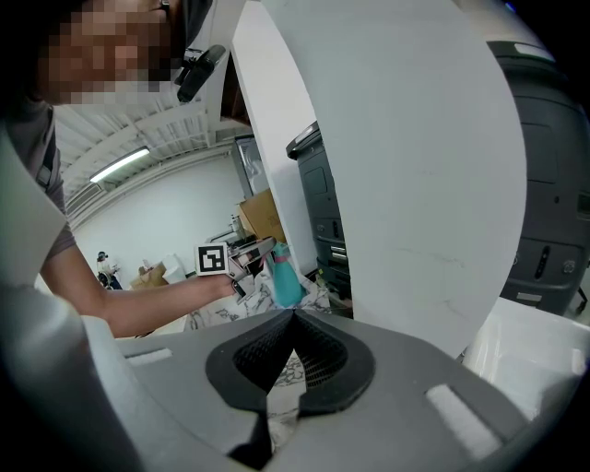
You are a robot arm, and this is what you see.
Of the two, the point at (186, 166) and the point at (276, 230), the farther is the point at (186, 166).
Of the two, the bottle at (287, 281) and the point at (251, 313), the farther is the point at (251, 313).
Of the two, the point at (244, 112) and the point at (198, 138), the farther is the point at (198, 138).
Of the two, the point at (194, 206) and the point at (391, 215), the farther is the point at (194, 206).
